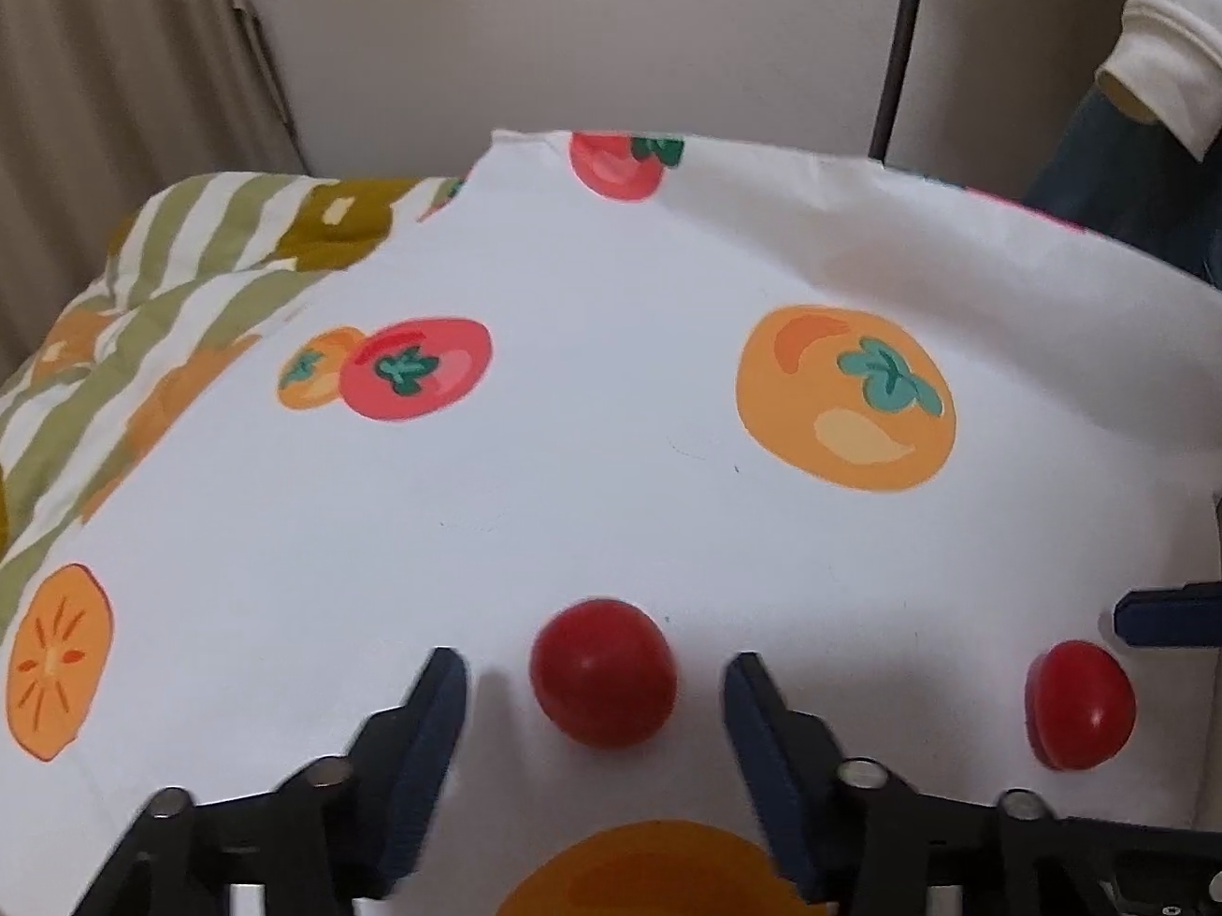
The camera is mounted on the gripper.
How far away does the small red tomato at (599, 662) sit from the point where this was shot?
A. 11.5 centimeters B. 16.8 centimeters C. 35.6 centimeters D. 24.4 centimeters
A
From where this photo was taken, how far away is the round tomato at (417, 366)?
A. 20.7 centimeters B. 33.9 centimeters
A
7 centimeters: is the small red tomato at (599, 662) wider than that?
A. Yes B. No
B
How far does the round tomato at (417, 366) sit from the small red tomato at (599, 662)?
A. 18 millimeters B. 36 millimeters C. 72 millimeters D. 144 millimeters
D
